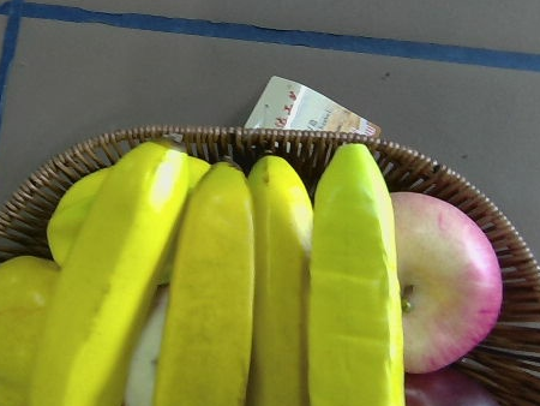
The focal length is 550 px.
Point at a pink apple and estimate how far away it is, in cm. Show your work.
Pixel: (451, 285)
Endpoints: (443, 201), (456, 360)
Size in pixels = √((456 − 443)² + (360 − 201)²) = 160 px
Physical size ≈ 7.1 cm
Depth = focal length × physical size / size in pixels = 550 × 7.1 / 160 = 24.4 cm
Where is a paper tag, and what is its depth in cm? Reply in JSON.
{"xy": [288, 105], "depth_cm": 33.4}
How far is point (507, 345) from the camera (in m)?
0.287
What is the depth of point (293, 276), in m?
0.243
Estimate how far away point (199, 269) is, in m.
0.235
